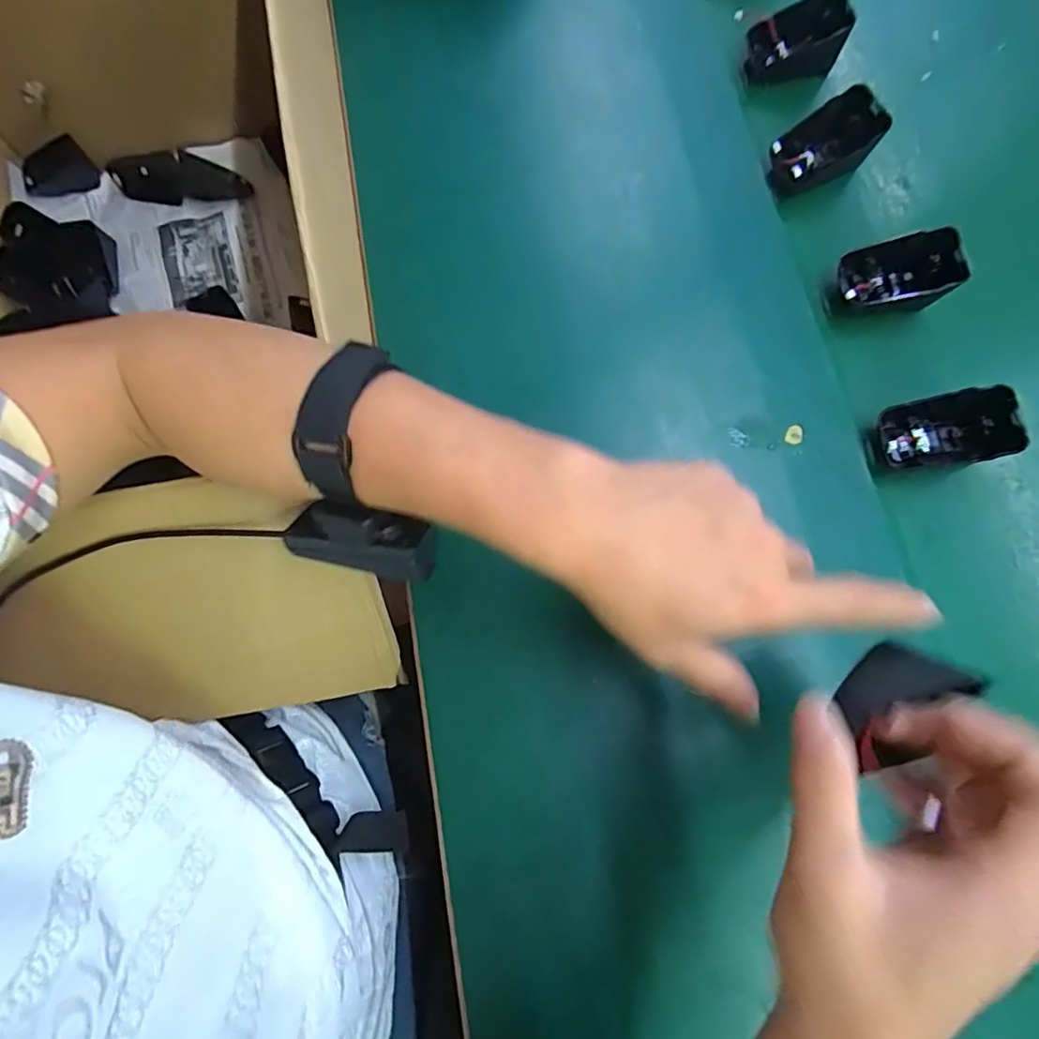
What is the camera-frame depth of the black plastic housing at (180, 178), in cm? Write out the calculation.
Opposite edges: (118, 188), (247, 180)
Physical span across the view ~ 13.9 cm
Span in the image = sqrt((247 - 118)**2 + (188 - 180)**2) = 129 px
Focal length ~ 560 px
Depth = focal length * physical span / span in the image = 560 * 13.9 / 129 = 60.3 cm
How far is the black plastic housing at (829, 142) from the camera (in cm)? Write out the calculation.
Opposite edges: (769, 188), (882, 105)
Physical span across the view ~ 10.1 cm
Span in the image = sqrt((882 - 769)**2 + (188 - 105)**2) = 140 px
Depth = focal length * physical span / span in the image = 560 * 10.1 / 140 = 40.4 cm
